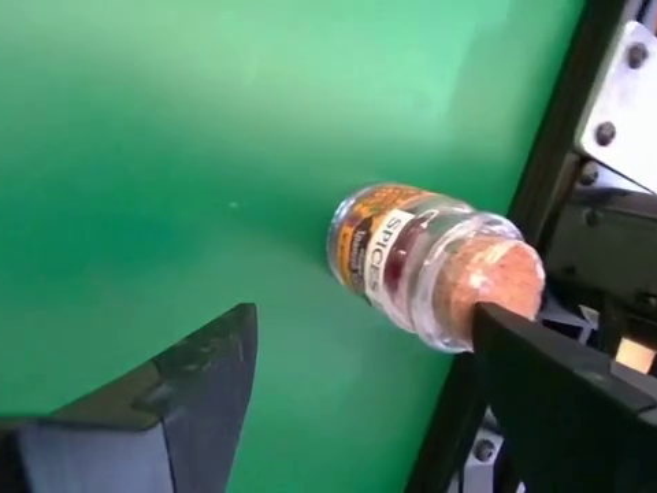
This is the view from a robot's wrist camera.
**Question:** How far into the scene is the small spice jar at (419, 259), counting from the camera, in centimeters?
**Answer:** Estimated at 11.2 cm.

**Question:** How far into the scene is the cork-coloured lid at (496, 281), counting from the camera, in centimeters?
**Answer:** Estimated at 10.3 cm.

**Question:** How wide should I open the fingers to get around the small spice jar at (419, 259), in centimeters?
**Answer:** Approximately 3.8 cm.

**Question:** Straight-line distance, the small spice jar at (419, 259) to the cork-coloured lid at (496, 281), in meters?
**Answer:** 0.019 m

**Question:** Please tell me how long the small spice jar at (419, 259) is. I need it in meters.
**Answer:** 0.067 m end to end.

